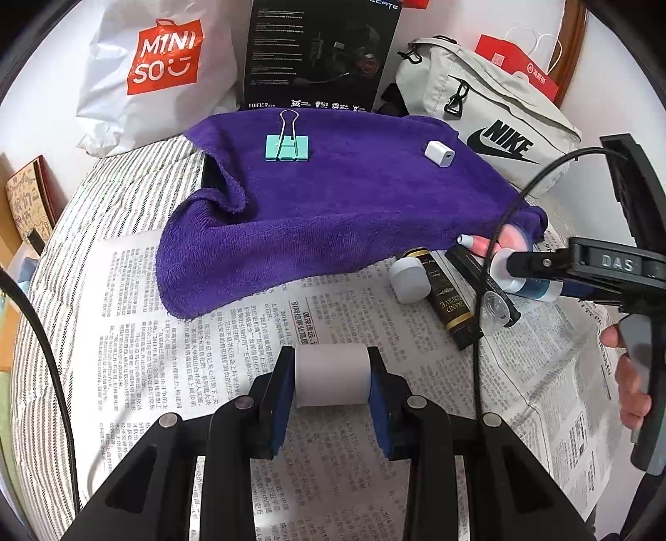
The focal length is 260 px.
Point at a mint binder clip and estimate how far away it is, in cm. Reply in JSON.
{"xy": [287, 148], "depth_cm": 21.7}
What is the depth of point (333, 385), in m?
0.096
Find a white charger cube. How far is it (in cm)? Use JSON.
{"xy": [439, 153], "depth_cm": 26.8}
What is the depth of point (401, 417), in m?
0.070
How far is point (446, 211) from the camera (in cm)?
22.0
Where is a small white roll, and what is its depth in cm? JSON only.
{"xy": [332, 375], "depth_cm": 9.6}
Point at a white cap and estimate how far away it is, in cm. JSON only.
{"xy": [408, 279], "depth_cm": 14.8}
